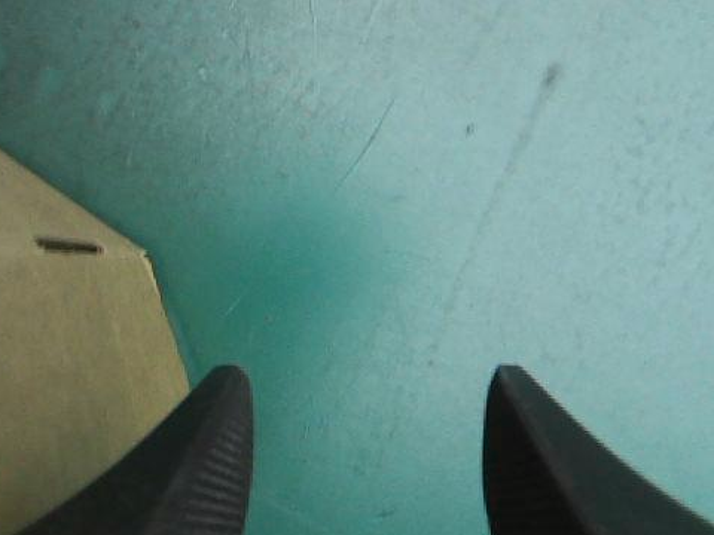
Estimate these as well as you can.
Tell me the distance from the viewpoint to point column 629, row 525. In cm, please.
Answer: Approximately 7.7 cm
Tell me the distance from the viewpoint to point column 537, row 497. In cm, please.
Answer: Approximately 9.4 cm
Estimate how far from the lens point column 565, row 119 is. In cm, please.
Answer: Approximately 28.2 cm
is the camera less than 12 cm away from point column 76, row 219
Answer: No
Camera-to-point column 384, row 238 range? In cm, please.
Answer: Approximately 28.2 cm
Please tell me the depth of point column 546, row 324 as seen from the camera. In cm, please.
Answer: Approximately 29.2 cm
